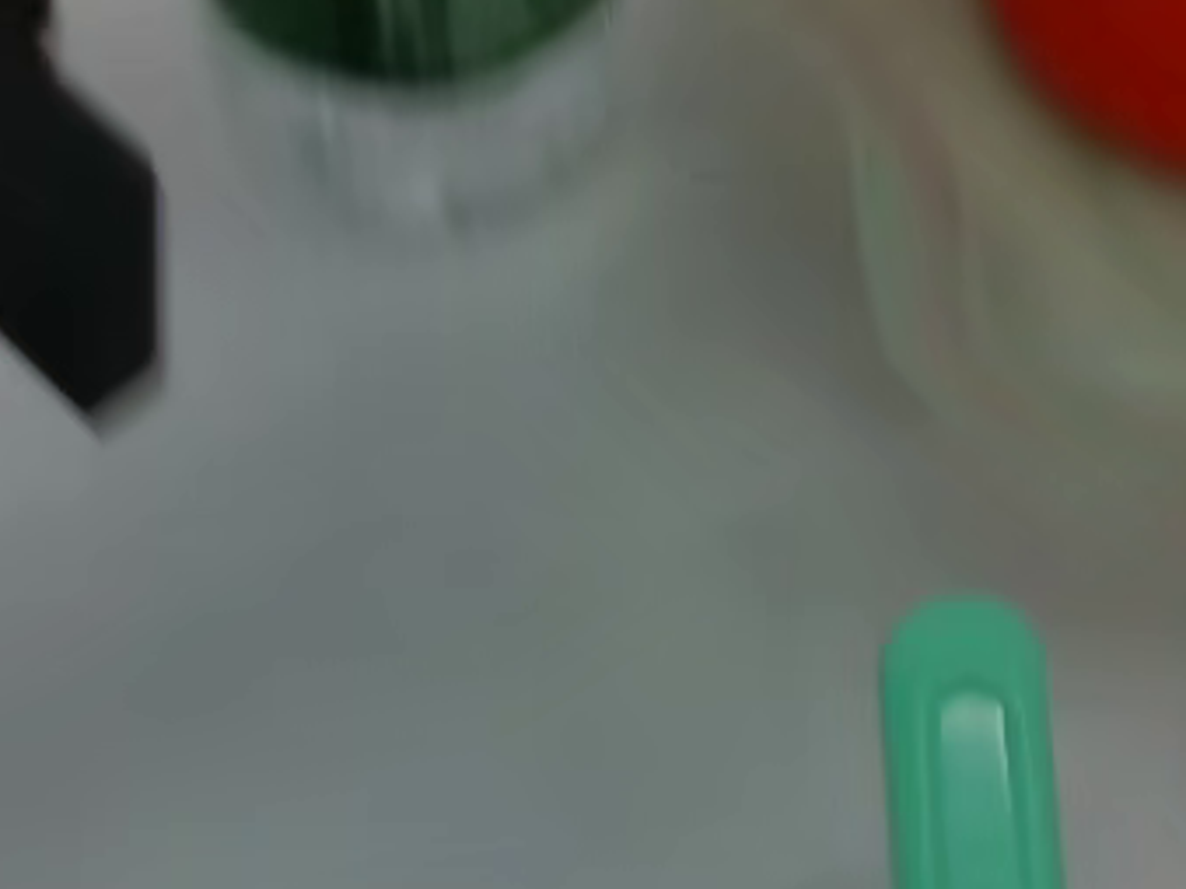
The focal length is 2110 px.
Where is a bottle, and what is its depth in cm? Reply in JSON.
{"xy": [418, 57], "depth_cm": 26.8}
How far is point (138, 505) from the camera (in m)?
0.28
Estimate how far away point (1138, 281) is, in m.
0.29
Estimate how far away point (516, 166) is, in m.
0.30
